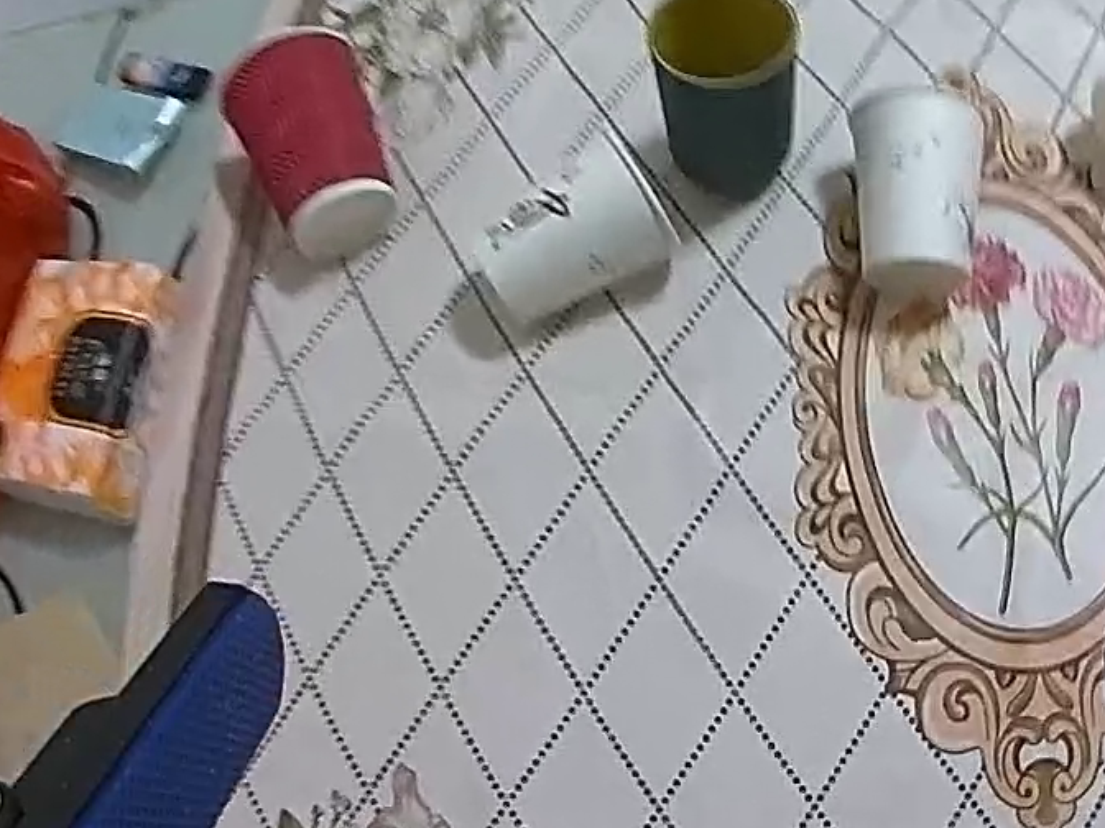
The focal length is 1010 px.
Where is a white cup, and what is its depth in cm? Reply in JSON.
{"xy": [913, 138], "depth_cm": 46.5}
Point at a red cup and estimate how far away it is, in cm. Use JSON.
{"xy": [301, 117], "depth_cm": 49.6}
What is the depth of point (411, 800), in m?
0.398
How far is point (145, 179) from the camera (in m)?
0.578
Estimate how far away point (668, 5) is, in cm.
46.9
